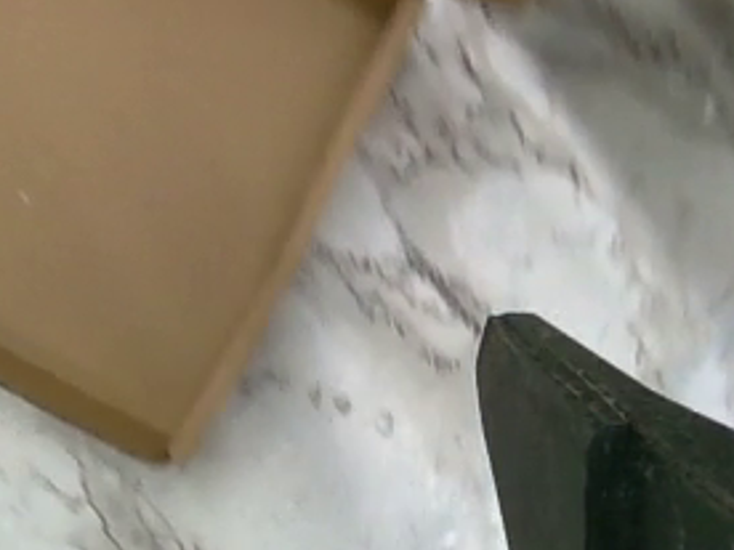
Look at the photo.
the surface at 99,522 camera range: 27 cm
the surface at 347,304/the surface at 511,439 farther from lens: the surface at 347,304
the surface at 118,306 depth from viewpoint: 28 cm
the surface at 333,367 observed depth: 28 cm
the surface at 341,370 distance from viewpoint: 28 cm
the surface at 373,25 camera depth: 29 cm
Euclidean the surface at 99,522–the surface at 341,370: 7 cm
